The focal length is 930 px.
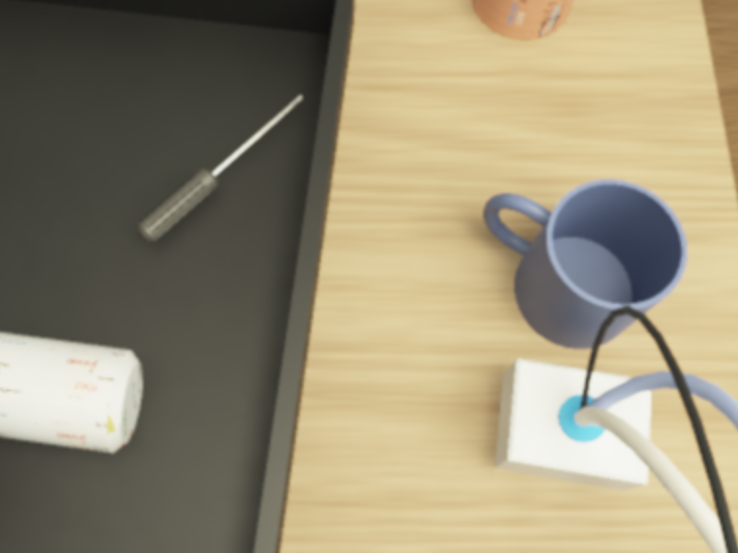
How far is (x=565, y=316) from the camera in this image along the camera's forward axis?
556 mm

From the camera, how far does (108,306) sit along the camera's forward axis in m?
0.59

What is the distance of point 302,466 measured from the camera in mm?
573

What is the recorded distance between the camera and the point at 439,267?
61.8cm

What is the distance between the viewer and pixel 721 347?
2.010ft

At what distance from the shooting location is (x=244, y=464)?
1.865 feet

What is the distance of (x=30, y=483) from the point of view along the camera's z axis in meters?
0.56

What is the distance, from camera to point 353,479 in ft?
1.88

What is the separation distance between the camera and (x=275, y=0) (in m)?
0.63
